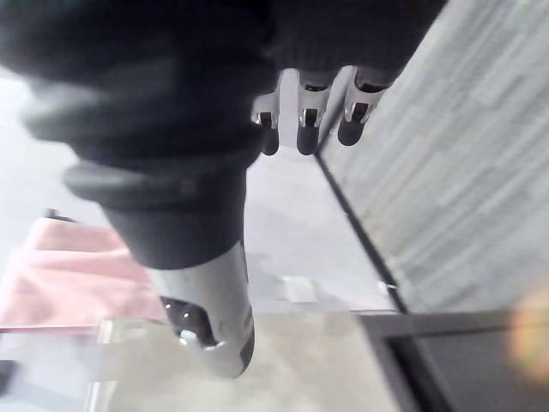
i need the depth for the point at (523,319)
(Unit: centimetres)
The camera is 24.1 centimeters from the point at (523,319).

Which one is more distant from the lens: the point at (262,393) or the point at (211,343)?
That would be the point at (262,393).

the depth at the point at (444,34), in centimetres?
84.8 centimeters, roughly.

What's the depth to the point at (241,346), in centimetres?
Looks like 7.2 centimeters.

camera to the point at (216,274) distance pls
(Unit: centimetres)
6.2 centimeters, roughly.

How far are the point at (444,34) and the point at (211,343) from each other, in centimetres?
approx 117.0 centimeters

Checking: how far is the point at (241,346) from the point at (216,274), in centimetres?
Just about 2.6 centimeters.

